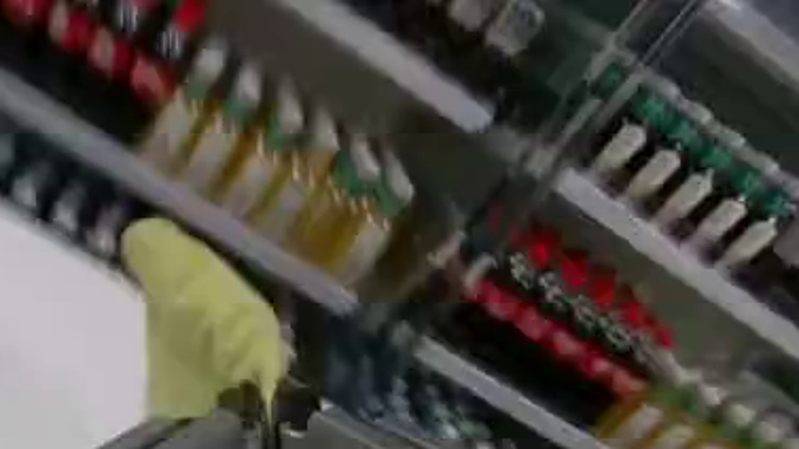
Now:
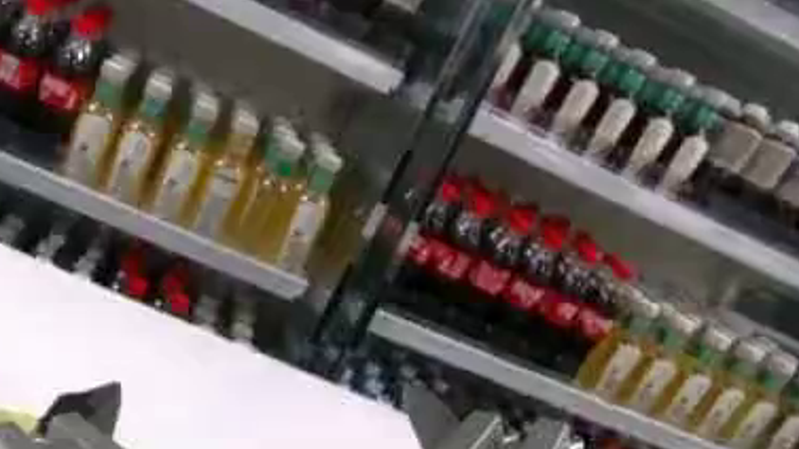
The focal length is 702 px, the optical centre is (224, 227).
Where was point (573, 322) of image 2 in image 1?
[603, 377]
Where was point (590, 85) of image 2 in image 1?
[673, 156]
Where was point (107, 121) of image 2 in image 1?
[190, 113]
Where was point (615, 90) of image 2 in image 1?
[697, 164]
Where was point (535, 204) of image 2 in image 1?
[584, 251]
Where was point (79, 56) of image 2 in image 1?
[174, 45]
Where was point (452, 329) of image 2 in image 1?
[486, 364]
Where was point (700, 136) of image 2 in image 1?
[770, 222]
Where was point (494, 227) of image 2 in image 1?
[545, 273]
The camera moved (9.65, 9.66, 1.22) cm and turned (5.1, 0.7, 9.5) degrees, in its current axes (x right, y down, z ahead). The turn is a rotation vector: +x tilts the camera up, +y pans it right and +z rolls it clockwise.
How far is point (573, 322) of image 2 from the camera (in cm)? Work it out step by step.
In image 1: (603, 377)
Lens distortion: small
Without the rotation = (603, 377) rotated by (-5.1, -0.7, -9.5) degrees = (624, 377)
Shift in y = 377 - 322 = 55 px
Pixels from centre = 377 - 227 = 150 px
Depth = (focal length * move down - pixels from centre * move ahead) / shift = (702 * 9.66 - 150 * 1.22) / 55 = (6781.32 - 183) / 55 = 6598.32 / 55 = 120.0 cm
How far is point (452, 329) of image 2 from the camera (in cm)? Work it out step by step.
In image 1: (486, 364)
Lens distortion: small
Without the rotation = (486, 364) rotated by (-5.1, -0.7, -9.5) degrees = (506, 384)
Shift in y = 384 - 329 = 55 px
Pixels from centre = 384 - 227 = 157 px
Depth = (focal length * move down - pixels from centre * move ahead) / shift = (702 * 9.66 - 157 * 1.22) / 55 = (6781.32 - 191.54) / 55 = 6589.78 / 55 = 119.8 cm
